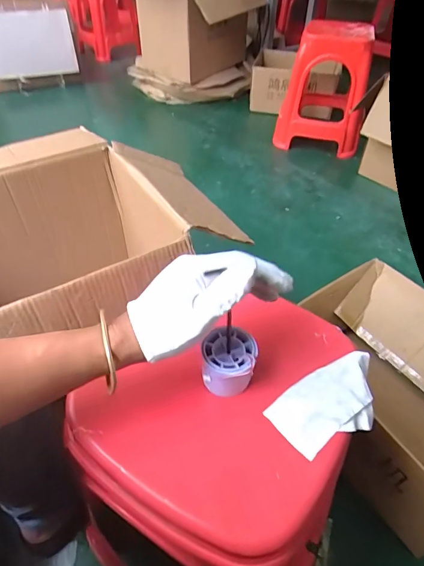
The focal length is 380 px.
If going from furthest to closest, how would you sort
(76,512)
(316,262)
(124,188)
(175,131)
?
1. (175,131)
2. (316,262)
3. (124,188)
4. (76,512)

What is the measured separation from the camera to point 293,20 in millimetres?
2284

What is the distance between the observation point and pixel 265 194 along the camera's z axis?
1.40 m

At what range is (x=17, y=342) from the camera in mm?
290

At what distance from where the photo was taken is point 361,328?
33.41 inches

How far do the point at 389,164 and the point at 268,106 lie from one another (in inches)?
28.10

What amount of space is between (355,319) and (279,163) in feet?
2.97

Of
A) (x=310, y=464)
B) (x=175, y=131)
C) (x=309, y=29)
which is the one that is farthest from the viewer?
(x=175, y=131)

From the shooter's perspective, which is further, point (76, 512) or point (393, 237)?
point (393, 237)

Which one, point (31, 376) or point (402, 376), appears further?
point (402, 376)

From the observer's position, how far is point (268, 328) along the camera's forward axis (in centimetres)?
44.8

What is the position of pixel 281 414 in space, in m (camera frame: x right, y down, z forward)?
(0.068, 0.129, 0.372)

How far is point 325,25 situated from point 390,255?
0.90m

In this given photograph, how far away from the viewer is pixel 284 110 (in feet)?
5.36

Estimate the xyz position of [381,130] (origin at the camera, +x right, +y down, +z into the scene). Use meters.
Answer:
(0.592, -0.532, 1.326)

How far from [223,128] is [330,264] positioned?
3.157 feet

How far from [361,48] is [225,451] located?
4.875 ft

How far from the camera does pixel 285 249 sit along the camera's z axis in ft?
4.05

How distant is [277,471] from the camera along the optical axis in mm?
343

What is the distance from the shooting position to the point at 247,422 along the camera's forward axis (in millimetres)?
373

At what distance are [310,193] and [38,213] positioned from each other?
95.4 centimetres

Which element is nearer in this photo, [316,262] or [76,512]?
[76,512]

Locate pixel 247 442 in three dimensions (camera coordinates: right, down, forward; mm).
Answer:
(33, 152, 362)
